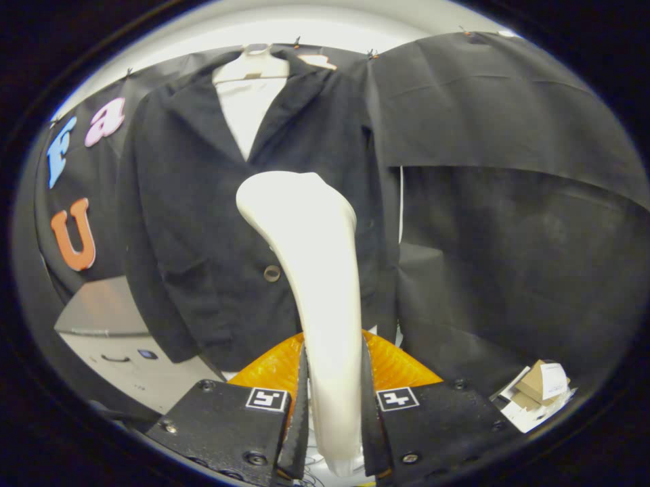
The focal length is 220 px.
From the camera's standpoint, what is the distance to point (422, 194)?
802mm

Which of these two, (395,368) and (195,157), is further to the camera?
(195,157)

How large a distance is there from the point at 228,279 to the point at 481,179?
71.1cm

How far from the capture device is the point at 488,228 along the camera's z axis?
21.36 inches

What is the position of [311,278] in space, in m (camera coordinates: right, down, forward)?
(-0.007, 0.021, 0.112)

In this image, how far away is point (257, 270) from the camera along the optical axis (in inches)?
11.29

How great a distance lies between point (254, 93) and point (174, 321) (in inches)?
16.66

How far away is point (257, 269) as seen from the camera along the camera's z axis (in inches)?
11.29

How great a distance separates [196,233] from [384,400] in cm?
27.9

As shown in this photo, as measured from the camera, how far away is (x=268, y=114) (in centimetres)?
24.5

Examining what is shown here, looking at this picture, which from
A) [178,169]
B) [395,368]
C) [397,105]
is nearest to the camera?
[395,368]

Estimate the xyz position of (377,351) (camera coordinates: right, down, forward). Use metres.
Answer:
(0.029, 0.072, 0.109)

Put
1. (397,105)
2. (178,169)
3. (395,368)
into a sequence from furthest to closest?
(397,105)
(178,169)
(395,368)

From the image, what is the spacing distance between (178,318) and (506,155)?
2.672 ft

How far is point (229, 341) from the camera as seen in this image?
28.7 cm

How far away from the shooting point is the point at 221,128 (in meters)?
0.23

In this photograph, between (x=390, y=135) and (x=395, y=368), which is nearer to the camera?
(x=395, y=368)

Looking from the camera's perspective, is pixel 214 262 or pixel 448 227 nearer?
pixel 214 262

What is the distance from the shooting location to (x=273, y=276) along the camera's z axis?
0.972ft

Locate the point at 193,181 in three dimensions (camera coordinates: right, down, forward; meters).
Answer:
(-0.171, -0.091, 0.232)

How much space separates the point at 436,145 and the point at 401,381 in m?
0.75

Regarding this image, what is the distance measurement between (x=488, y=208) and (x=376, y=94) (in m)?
0.75

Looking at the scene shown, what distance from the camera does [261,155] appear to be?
0.863 feet
